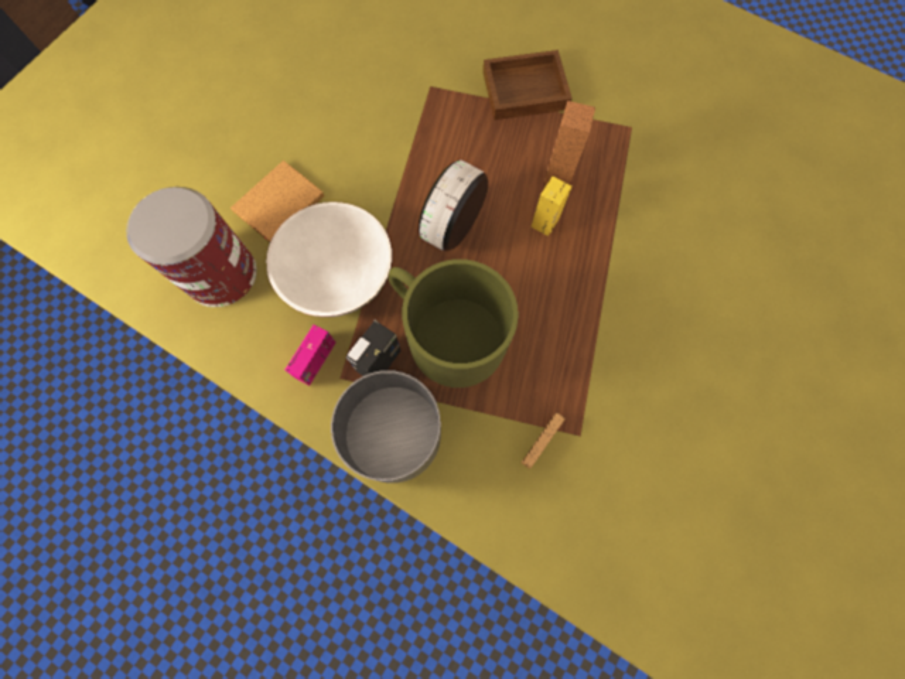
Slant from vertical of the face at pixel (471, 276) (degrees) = 1
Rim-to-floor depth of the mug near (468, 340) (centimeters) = 8.3
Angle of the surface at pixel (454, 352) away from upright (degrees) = 90
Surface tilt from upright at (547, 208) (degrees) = 0
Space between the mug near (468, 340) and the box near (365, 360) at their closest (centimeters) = 0.8
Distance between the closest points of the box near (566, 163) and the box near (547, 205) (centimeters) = 2.7
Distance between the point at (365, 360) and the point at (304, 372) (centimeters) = 6.5
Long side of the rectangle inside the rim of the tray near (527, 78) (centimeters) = 7.7
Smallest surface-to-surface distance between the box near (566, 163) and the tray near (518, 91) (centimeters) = 7.0
